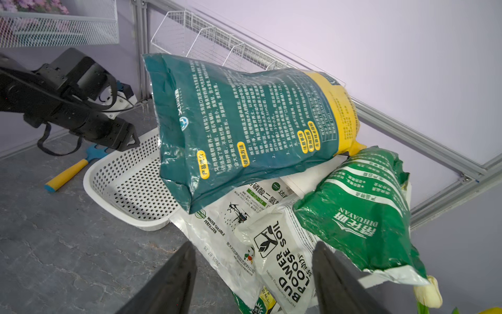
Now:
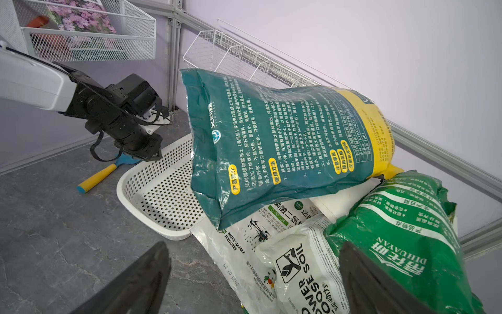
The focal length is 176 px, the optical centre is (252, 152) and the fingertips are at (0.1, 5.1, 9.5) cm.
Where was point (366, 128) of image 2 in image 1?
[332, 108]
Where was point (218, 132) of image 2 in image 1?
[186, 119]
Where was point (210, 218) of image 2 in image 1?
[180, 203]
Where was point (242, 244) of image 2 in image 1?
[222, 227]
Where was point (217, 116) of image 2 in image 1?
[184, 103]
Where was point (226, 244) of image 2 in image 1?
[206, 228]
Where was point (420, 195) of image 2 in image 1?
[377, 168]
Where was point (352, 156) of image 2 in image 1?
[318, 135]
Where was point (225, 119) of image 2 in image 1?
[192, 105]
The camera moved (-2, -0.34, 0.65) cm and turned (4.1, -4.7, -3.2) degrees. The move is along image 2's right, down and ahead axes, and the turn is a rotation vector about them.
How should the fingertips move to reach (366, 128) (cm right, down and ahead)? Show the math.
Match in image 1: (332, 108)
Lens distortion: small
Corrected for the turn = (332, 108) rotated by (-4.1, 4.7, 3.2) degrees = (351, 125)
Shift in x = 351 − 366 = -15 px
Pixels from centre = 351 − 252 = 99 px
Depth = (focal length × move right − pixels from centre × move ahead) / shift = (176 × (-2) − 99 × 0.65) / (-15) = (-352 − 64.35) / (-15) = -416.35 / (-15) = 27.8 cm
Right of the camera ≈ 18.2 cm
Down from the camera ≈ -3.5 cm
From the fingertips = (right, down, depth) − fingertips = (18.2, -3.5, 27.8) − (0.1, 5.1, 9.5) = (18.1, -8.6, 18.3) cm
Would the fingertips close on that exact spot? no
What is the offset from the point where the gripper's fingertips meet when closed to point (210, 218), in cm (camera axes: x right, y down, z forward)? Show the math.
Match in image 1: (180, 203)
Lens distortion: small
Corrected for the turn = (180, 203) rotated by (-4.1, 4.7, 3.2) degrees = (192, 211)
Shift in x = 192 − 210 = -18 px
Pixels from centre = 192 − 252 = -60 px
Depth = (focal length × move right − pixels from centre × move ahead) / shift = (176 × (-2) − (-60) × 0.65) / (-18) = (-352 − (-39)) / (-18) = -313 / (-18) = 17.4 cm
Right of the camera ≈ -4.1 cm
Down from the camera ≈ 6.0 cm
From the fingertips = (right, down, depth) − fingertips = (-4.1, 6.0, 17.4) − (0.1, 5.1, 9.5) = (-4.2, 0.9, 7.9) cm
Would the fingertips close on that exact spot? no
